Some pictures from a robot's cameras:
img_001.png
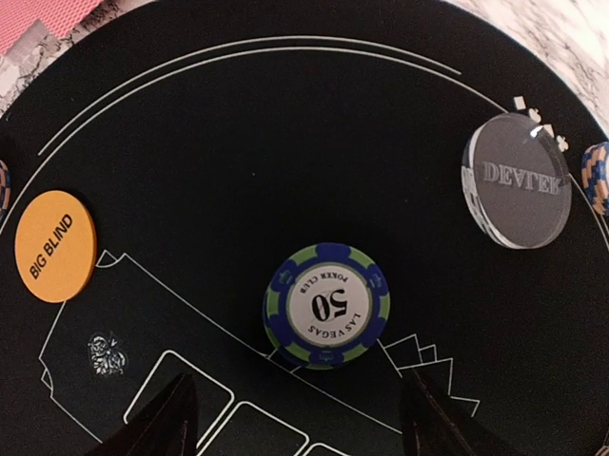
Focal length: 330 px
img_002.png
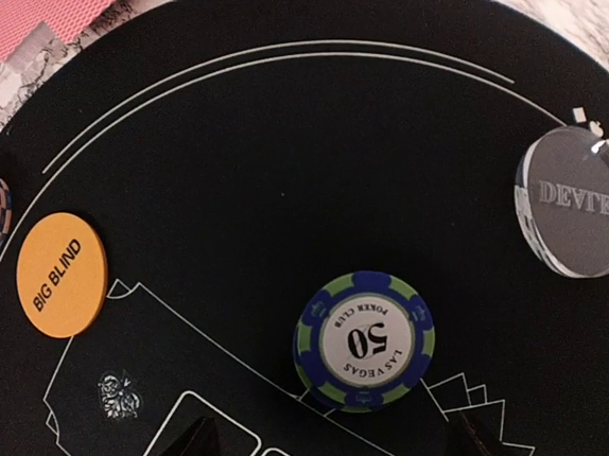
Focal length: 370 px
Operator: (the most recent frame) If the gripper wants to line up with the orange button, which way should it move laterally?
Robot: Left.
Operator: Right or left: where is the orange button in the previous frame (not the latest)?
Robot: Left.
